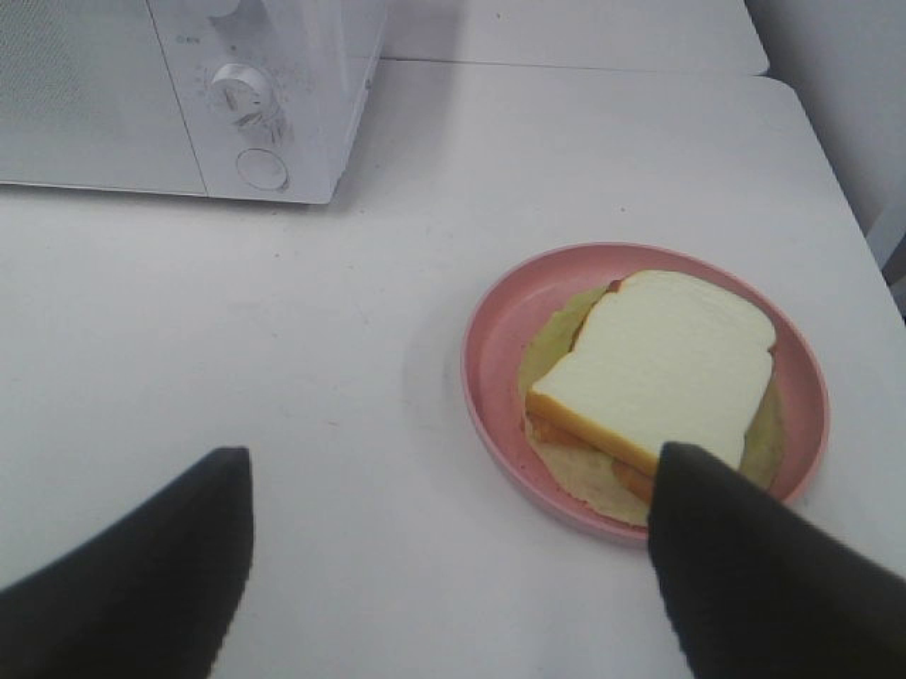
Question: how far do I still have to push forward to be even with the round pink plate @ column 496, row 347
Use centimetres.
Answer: I'd say 31 cm.

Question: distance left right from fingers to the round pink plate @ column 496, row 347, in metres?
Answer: About 0.03 m right, I think.

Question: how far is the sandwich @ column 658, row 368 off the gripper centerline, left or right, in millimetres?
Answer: Probably 117 mm right.

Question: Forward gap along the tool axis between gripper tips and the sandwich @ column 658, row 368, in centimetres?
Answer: About 25 cm along the axis.

